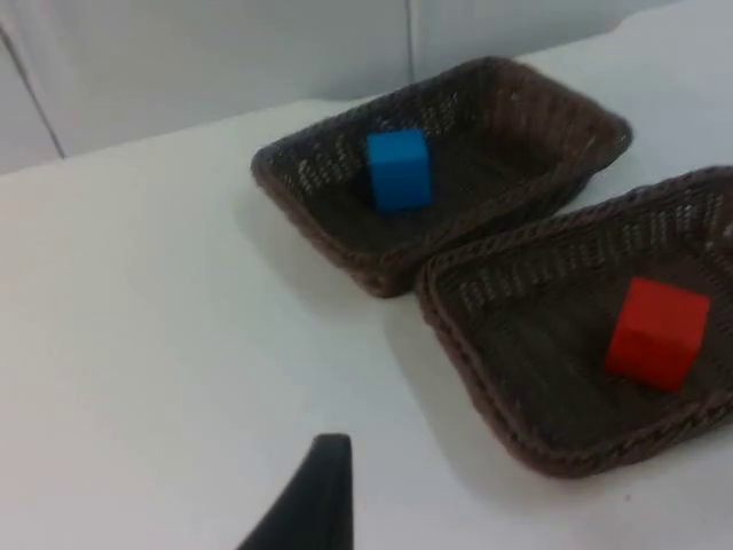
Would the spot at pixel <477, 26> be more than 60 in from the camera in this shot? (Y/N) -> N.
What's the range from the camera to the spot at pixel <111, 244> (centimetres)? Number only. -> 63.8
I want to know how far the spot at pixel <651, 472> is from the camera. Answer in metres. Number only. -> 0.445
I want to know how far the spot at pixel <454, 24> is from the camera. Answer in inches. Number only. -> 31.3
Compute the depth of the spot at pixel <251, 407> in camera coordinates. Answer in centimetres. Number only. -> 50.2
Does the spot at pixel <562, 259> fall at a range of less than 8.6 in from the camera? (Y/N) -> N.
